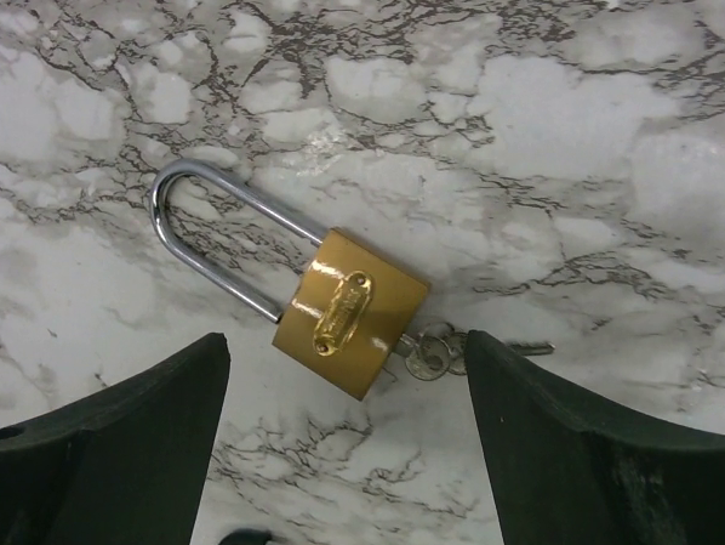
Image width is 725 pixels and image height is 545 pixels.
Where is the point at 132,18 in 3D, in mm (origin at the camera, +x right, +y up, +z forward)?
(-98, 108, 203)

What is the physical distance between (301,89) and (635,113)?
0.122 meters

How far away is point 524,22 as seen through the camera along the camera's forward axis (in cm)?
16.5

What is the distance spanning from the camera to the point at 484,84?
172mm

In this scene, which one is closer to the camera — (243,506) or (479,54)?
(479,54)

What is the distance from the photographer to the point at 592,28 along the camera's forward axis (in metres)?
0.160

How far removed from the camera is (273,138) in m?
0.196

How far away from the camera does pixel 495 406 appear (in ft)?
0.382

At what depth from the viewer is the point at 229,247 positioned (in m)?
0.211

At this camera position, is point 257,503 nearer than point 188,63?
No

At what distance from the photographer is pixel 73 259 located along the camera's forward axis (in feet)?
0.773

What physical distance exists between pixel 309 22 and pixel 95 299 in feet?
0.545

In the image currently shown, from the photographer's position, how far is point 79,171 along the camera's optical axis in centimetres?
22.5

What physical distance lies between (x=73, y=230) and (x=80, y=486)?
0.195 m

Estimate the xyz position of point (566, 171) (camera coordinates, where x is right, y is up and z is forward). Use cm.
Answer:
(7.3, 3.6, 17.0)

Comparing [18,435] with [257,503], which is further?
[257,503]

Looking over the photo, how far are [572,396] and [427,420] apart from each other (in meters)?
0.119

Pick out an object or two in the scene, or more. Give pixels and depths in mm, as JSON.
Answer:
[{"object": "brass padlock", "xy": [353, 313], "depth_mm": 184}]
